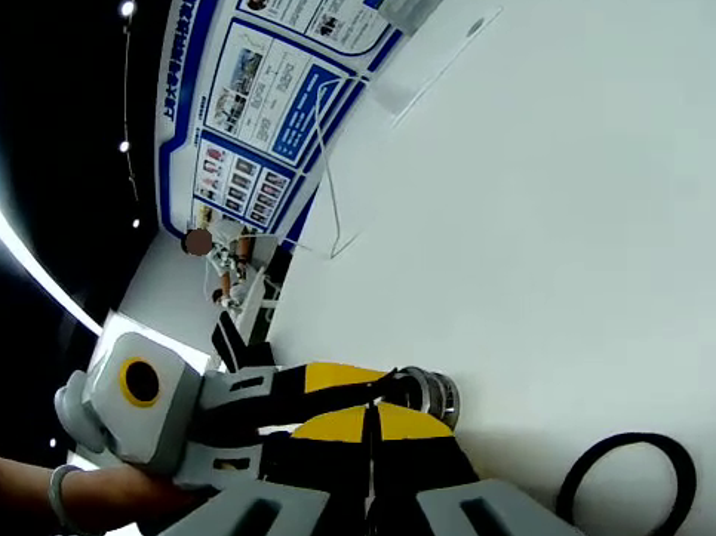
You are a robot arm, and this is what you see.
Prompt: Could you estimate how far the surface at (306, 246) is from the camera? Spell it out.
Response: Sixty-eight centimetres

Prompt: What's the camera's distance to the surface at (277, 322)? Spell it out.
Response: Sixty-four centimetres

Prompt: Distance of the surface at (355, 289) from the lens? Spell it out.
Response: Thirty-one centimetres

